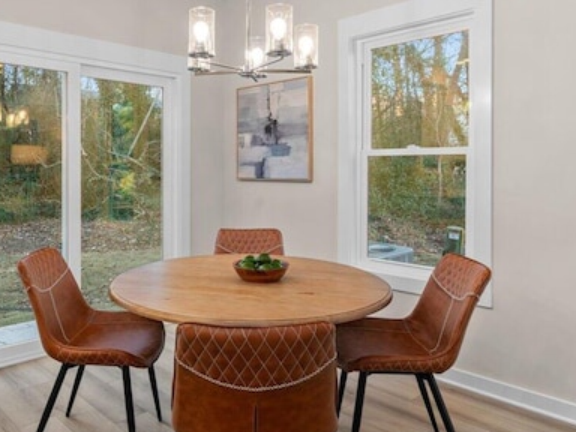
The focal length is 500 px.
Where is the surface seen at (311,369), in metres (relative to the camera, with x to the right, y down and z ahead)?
(0.06, 0.44, 1.50)

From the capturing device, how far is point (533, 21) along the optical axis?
2.78 metres

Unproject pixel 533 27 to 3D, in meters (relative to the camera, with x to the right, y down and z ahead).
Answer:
(1.29, -1.02, 2.78)

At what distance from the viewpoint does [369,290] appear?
85.4 inches

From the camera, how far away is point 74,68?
129 inches

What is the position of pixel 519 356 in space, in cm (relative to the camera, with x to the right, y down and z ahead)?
(123, 75, 297)

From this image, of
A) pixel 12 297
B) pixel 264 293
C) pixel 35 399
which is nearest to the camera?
pixel 264 293

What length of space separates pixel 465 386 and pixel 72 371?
2353mm

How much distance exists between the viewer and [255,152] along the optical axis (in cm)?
415

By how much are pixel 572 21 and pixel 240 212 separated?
8.72 feet

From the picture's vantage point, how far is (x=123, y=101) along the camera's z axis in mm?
3714

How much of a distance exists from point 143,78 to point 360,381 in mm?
2818

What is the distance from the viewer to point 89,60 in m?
3.36

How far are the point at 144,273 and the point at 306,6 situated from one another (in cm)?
246

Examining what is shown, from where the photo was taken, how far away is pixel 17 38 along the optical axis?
293cm

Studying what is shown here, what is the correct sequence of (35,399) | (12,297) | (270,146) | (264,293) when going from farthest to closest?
1. (270,146)
2. (12,297)
3. (35,399)
4. (264,293)

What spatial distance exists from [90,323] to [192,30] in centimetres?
146

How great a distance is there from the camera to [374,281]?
7.74 ft

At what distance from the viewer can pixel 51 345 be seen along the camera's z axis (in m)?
1.98

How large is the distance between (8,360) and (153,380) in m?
1.28

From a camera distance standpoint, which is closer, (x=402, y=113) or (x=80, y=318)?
(x=80, y=318)

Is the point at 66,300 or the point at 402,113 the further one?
the point at 402,113

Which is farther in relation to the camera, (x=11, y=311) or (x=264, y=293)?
(x=11, y=311)
